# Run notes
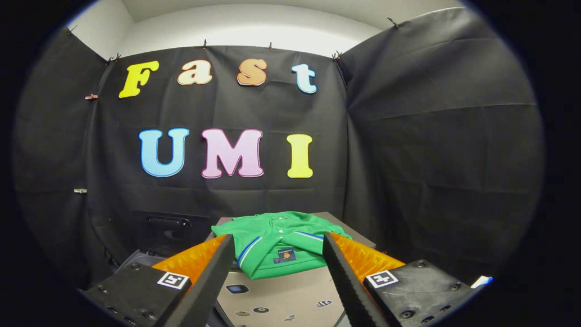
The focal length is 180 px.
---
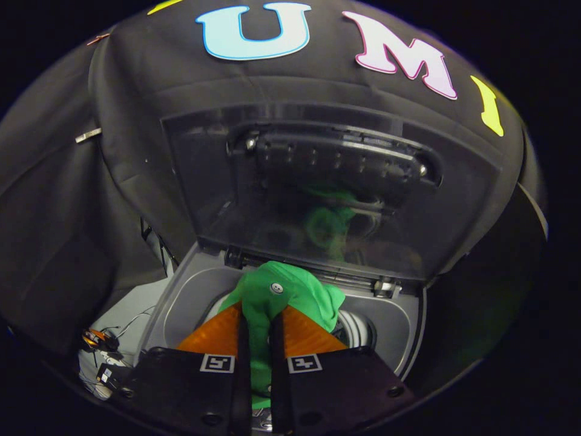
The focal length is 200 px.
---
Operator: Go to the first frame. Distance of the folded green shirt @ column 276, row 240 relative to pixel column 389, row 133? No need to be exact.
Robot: Taking depth into account, pixel column 389, row 133 and the folded green shirt @ column 276, row 240 are 79 cm apart.
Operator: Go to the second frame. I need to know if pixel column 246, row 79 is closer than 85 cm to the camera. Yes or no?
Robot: yes
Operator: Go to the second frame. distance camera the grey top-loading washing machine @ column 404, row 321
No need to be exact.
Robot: The estimated depth of the grey top-loading washing machine @ column 404, row 321 from the camera is 21 cm.
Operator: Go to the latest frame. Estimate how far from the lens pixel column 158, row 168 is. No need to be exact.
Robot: Measured from the camera, pixel column 158, row 168 is 60 cm away.
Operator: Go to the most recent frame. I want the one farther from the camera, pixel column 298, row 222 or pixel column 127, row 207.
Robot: Of pixel column 298, row 222 and pixel column 127, row 207, the one with the larger depth is pixel column 127, row 207.
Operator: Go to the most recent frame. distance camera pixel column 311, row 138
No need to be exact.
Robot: Pixel column 311, row 138 appears at a camera distance of 15 cm.
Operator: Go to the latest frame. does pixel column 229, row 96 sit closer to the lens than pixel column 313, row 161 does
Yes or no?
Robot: no
